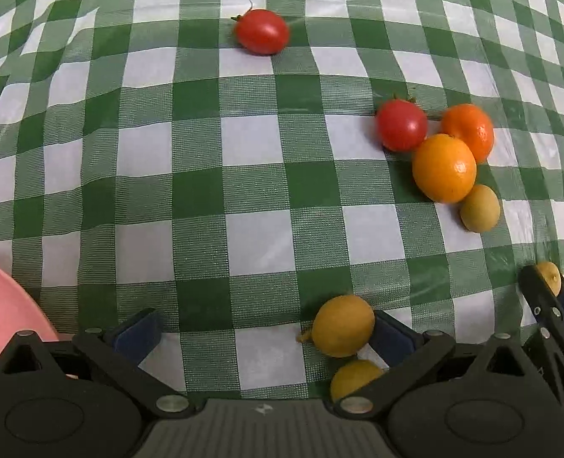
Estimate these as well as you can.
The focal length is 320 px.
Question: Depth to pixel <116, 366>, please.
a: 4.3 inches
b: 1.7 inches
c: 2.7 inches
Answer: c

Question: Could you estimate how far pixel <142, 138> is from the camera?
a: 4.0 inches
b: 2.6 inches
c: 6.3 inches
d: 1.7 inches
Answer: c

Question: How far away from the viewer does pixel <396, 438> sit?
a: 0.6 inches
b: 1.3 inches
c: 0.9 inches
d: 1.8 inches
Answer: d

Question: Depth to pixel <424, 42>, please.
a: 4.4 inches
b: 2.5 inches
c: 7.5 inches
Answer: c

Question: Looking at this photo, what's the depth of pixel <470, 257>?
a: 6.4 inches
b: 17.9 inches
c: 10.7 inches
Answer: a

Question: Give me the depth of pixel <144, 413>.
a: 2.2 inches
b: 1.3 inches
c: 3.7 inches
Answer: a

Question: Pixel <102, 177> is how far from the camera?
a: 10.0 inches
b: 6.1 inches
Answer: b

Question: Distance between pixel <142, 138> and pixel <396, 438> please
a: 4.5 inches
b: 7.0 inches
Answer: b

